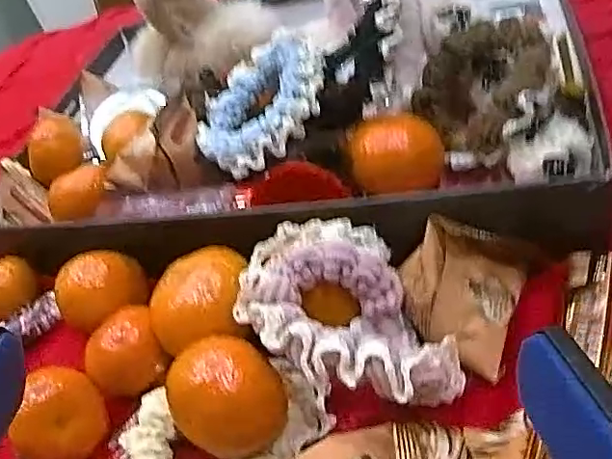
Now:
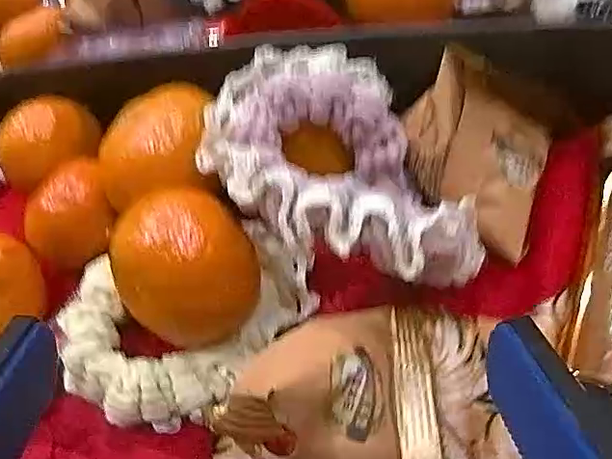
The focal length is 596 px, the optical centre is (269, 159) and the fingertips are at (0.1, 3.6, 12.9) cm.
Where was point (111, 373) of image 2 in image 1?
out of view
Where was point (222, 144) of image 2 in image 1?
[254, 302]
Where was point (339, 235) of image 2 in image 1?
[348, 373]
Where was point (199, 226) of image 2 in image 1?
[239, 366]
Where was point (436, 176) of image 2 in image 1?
[425, 319]
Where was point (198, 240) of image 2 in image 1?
[238, 377]
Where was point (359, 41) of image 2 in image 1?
[362, 209]
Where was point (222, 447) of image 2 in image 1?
out of view
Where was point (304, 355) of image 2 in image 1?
out of view
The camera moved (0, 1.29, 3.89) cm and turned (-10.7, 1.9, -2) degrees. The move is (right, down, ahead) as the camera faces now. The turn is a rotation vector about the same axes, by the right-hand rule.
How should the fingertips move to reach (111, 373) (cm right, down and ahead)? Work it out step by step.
In image 1: out of view, so can't triangulate
Estimated depth ~ 14.5 cm
Right of the camera ~ -4.1 cm
Down from the camera ~ 5.6 cm
From the fingertips = (right, down, depth) - fingertips = (-4.1, 5.6, 14.5) - (0.1, 3.6, 12.9) = (-4.2, 2.0, 1.6) cm
Between the fingers? no
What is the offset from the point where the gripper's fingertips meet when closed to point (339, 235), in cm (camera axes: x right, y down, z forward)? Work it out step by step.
In image 1: (348, 373)
Lens distortion: too large to triangulate
Estimated depth ~ 12.1 cm
Right of the camera = (x - centre x) * depth / focal length = (339 - 269) * 12.1 / 596 = 1.4 cm
Down from the camera = (y - centre y) * depth / focal length = (235 - 159) * 12.1 / 596 = 1.5 cm
From the fingertips = (right, down, depth) - fingertips = (1.4, 1.5, 12.1) - (0.1, 3.6, 12.9) = (1.3, -2.1, -0.8) cm
Between the fingers? no
